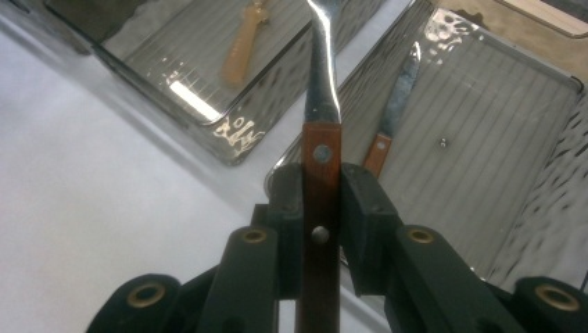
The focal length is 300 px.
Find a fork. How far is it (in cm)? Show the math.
Location: (321, 131)
Edges: (302, 166), (341, 166)
Apparent span = 341 - 302 = 39 px
Physical span ≈ 1.1 cm
Depth = focal length * physical span / apparent span = 300 * 1.1 / 39 = 8.5 cm
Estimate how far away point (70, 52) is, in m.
0.275
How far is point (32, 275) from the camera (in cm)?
21.3
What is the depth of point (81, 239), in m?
0.221
